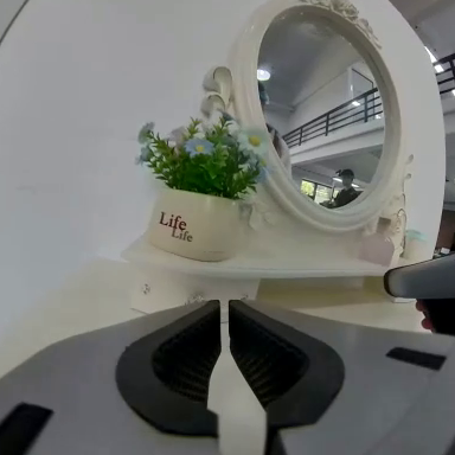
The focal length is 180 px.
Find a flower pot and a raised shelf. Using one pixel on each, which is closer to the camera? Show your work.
Flower pot: pixel (196, 226), depth ≈ 19.5 cm
Raised shelf: pixel (268, 263), depth ≈ 23.8 cm
Comparison: 19.5 < 23.8
Answer: flower pot
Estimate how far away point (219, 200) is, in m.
0.20
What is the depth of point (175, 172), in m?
0.21
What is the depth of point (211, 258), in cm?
20.2
